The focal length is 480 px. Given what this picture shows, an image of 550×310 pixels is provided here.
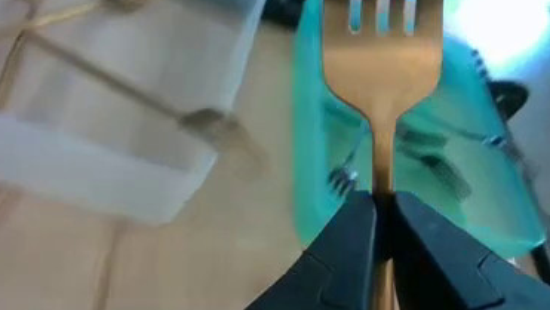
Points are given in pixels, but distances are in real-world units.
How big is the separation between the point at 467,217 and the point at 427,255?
37.8 centimetres

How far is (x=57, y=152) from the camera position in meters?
0.27

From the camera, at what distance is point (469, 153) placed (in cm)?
43.6

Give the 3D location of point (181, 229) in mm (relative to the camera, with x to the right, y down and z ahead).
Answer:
(-58, 47, 324)

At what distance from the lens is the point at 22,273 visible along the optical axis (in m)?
0.28

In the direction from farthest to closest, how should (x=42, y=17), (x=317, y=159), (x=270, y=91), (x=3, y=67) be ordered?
(x=270, y=91) > (x=42, y=17) > (x=3, y=67) > (x=317, y=159)

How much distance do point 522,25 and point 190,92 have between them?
3.47m

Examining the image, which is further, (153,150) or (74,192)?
(153,150)

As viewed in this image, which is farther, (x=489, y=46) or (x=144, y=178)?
(x=489, y=46)

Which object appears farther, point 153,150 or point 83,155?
point 153,150

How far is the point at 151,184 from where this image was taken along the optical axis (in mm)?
276

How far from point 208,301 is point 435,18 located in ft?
0.80

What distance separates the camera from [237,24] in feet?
1.56

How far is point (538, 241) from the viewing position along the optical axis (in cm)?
33.5

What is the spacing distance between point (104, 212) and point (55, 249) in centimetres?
3.3

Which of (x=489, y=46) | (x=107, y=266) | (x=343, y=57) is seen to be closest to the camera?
(x=343, y=57)

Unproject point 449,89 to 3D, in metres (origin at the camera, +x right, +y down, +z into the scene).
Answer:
(0.189, -0.070, 0.500)

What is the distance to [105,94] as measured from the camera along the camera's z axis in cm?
37.0

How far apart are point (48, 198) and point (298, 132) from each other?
18.4 cm

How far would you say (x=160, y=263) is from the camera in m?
0.30

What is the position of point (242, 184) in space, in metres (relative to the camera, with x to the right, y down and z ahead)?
(-0.023, 0.021, 0.363)

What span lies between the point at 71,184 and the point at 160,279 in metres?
0.07

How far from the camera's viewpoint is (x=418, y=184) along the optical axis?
1.402ft
